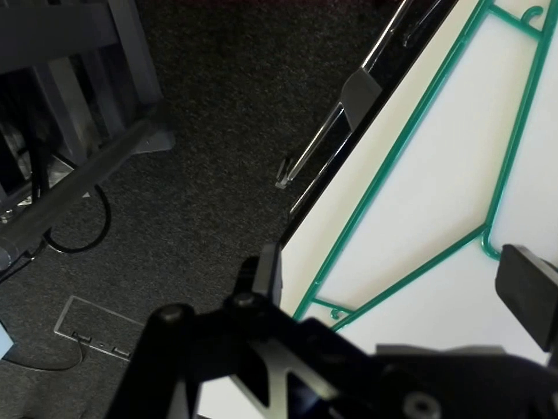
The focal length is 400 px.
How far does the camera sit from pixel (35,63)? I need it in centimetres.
About 64.7 cm.
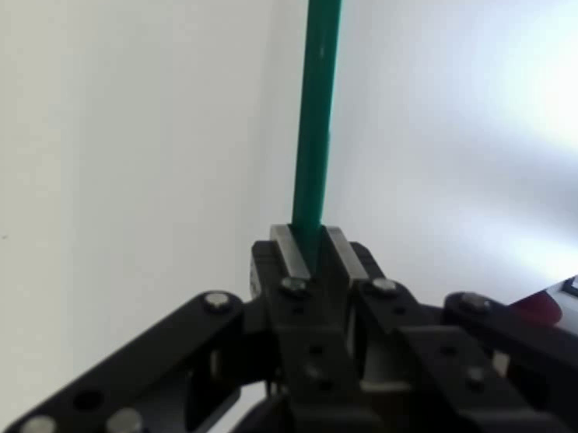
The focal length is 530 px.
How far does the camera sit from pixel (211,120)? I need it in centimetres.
About 44.4 cm.
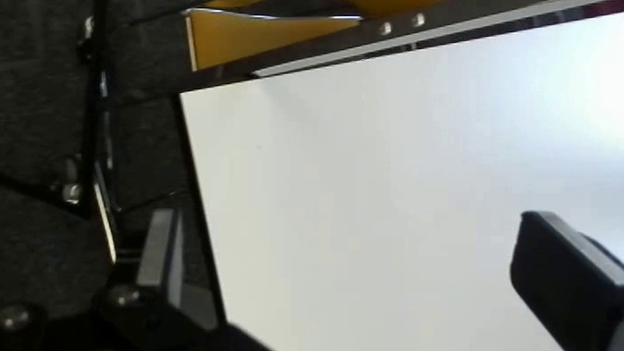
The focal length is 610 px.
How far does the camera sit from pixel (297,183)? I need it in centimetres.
About 87.1 cm.
